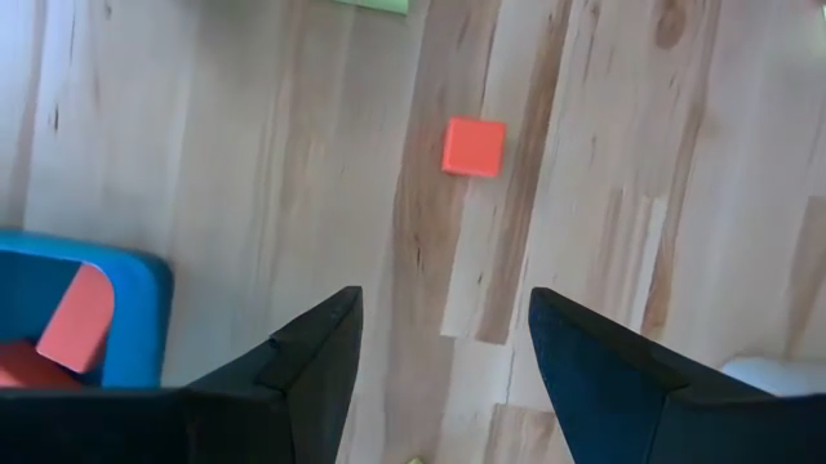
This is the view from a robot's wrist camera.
Along the camera's viewing axis, the orange-red block at (474, 141) is 9.3 in out.
The span of the orange-red block at (474, 141) from edge to edge is 1.3 in.
